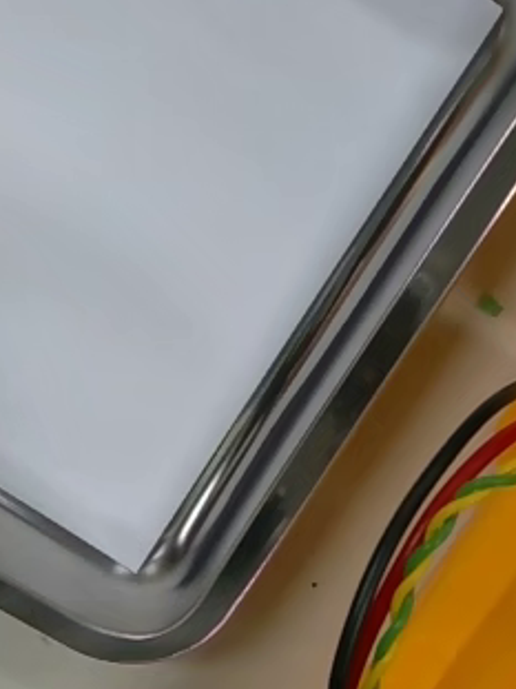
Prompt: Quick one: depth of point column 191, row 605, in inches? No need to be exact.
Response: 11 inches

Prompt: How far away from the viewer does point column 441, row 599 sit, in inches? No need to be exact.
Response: 9 inches

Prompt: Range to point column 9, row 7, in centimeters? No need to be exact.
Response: 27 centimeters

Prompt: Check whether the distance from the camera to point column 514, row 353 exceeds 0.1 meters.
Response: yes

